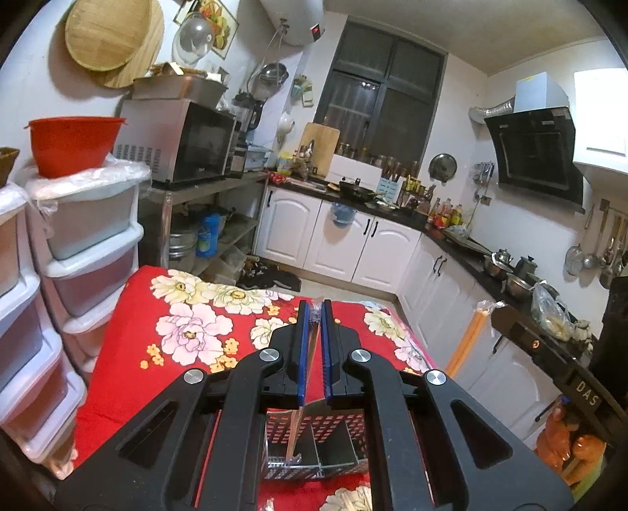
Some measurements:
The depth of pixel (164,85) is 0.5 m.
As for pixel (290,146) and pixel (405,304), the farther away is pixel (290,146).
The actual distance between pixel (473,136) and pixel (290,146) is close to 1.9 m.
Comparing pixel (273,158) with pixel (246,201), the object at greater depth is pixel (273,158).
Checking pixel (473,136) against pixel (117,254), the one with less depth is pixel (117,254).
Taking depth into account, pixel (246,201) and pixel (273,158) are 0.5 m apart.
